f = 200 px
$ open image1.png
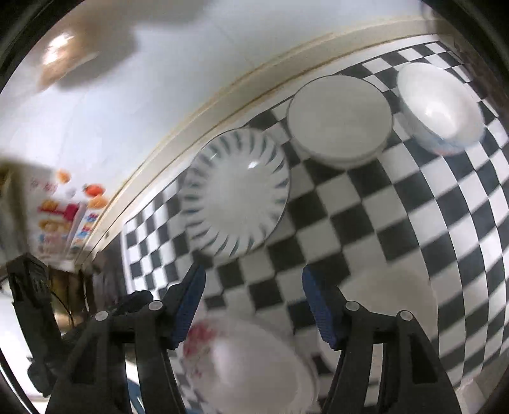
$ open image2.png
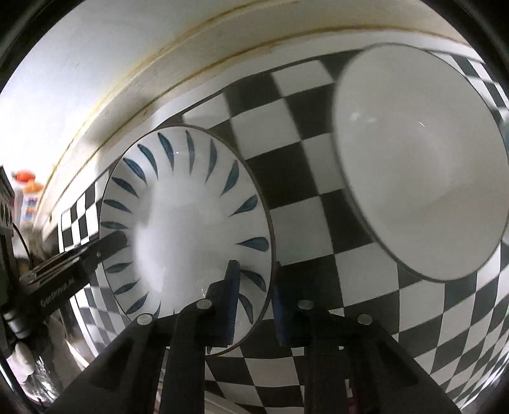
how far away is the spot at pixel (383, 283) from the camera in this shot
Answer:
approx. 98 millimeters
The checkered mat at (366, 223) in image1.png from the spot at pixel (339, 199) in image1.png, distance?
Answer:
approx. 40 millimeters
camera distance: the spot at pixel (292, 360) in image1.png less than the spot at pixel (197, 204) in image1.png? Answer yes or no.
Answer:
yes
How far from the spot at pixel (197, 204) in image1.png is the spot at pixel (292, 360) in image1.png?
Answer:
approx. 248 millimeters
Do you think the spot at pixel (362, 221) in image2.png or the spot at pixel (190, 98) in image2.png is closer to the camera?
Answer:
the spot at pixel (362, 221) in image2.png
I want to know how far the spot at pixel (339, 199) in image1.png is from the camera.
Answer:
approx. 206 millimeters
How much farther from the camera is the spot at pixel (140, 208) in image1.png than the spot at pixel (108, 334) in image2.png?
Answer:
208 millimeters
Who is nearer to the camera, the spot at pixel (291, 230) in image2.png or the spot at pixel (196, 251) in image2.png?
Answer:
the spot at pixel (291, 230) in image2.png
